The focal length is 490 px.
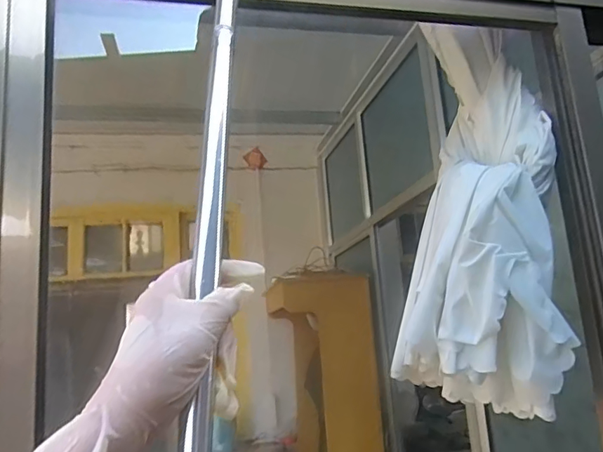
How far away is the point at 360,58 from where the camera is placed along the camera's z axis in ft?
7.529

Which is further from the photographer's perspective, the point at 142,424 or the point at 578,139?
the point at 578,139

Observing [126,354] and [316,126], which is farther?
[316,126]

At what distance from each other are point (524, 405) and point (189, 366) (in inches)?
20.55

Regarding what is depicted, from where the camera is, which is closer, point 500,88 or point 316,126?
point 500,88

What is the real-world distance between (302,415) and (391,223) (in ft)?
3.779

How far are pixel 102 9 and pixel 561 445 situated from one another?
1.555 meters

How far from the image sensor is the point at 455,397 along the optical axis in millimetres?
698

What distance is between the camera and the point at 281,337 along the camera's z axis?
261.5 centimetres

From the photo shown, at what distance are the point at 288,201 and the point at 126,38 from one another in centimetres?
158.2

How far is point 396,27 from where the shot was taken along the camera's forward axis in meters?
1.776

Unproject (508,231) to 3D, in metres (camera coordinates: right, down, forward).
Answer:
(0.273, 0.008, 0.633)

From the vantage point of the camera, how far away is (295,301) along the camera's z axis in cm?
206.6

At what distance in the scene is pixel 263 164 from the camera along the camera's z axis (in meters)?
2.846

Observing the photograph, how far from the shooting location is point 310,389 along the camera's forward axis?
253.2 centimetres

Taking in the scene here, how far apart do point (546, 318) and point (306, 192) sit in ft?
7.583

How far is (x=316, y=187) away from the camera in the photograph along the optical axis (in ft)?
9.347

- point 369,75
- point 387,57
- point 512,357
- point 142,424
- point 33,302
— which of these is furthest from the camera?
point 369,75

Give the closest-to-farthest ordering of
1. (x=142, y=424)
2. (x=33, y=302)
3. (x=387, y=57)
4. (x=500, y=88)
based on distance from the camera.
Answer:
1. (x=142, y=424)
2. (x=33, y=302)
3. (x=500, y=88)
4. (x=387, y=57)

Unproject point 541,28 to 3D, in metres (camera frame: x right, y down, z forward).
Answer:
(0.361, -0.297, 0.719)

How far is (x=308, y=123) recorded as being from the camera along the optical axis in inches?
107.93

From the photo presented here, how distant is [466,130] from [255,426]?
87.26 inches

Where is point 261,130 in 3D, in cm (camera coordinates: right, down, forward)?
(-21.6, -52.6, 273.7)
